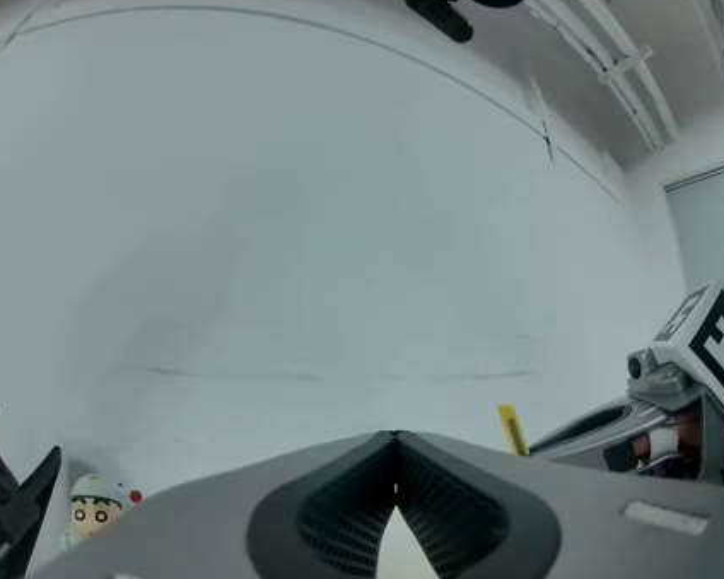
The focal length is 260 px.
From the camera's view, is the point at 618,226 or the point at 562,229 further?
the point at 618,226

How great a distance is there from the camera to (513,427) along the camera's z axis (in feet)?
0.513

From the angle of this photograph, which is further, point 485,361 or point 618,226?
point 618,226

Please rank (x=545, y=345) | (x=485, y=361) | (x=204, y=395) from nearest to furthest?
(x=204, y=395) < (x=485, y=361) < (x=545, y=345)

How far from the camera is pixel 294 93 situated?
0.584m

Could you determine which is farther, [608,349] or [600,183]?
[600,183]

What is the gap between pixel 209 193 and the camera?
0.489 m

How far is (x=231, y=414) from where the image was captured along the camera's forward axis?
434 millimetres

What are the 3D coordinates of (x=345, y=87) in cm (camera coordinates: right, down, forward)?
(-5.8, -57.0, 63.4)

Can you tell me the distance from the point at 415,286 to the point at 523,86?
133.8 centimetres

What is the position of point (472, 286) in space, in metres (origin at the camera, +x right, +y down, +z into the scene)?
(0.292, -0.011, 0.646)

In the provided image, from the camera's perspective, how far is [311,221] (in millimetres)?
545

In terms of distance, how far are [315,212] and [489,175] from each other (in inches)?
23.13

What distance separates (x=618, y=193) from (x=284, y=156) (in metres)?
2.027

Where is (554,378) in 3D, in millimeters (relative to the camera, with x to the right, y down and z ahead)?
(645, 298, 699)

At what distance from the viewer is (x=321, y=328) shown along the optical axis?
1.684 ft

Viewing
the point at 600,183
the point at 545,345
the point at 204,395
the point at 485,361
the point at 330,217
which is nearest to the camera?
the point at 204,395

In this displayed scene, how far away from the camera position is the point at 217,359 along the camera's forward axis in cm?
44.6

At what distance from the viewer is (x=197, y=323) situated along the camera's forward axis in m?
0.446

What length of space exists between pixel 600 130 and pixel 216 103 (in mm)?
2411

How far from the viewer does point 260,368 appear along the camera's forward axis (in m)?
0.466

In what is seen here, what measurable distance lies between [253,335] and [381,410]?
0.306 metres

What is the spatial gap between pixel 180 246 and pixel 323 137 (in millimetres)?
406
